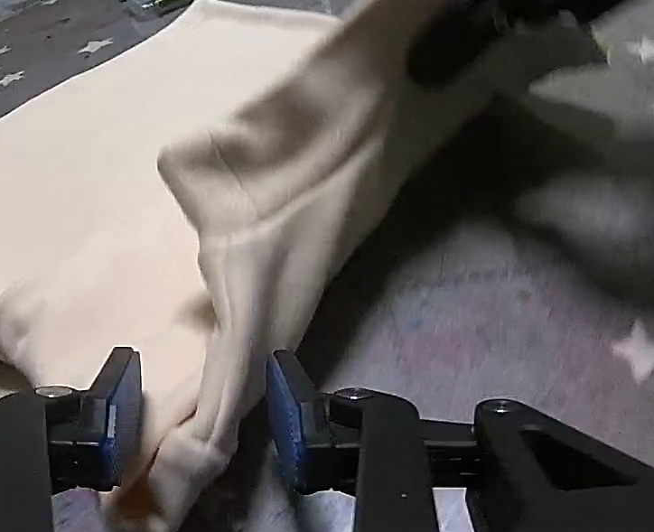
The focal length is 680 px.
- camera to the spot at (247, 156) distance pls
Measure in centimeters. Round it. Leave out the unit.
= 18
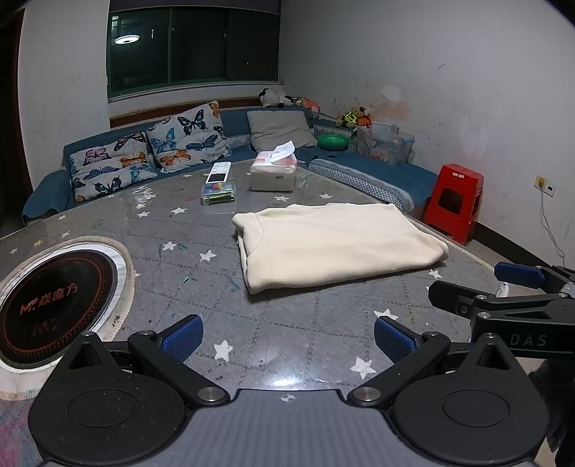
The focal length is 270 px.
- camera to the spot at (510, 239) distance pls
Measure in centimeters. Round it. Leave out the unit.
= 146
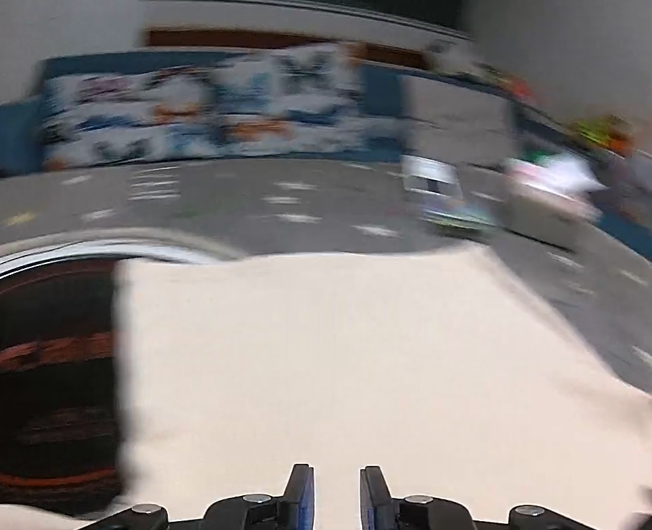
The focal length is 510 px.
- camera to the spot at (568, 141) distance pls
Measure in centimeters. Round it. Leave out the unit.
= 226
